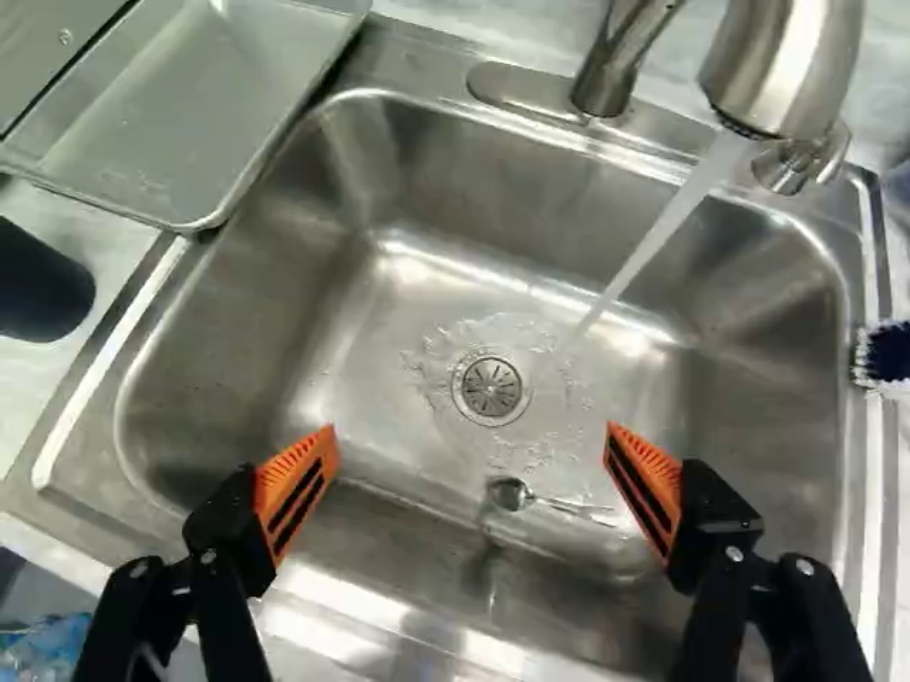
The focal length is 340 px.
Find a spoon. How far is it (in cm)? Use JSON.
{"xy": [509, 493], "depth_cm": 45.2}
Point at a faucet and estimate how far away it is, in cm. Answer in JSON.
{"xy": [775, 74], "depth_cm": 11.3}
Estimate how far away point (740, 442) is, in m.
0.351
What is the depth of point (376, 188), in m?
0.434
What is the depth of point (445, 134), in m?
0.362
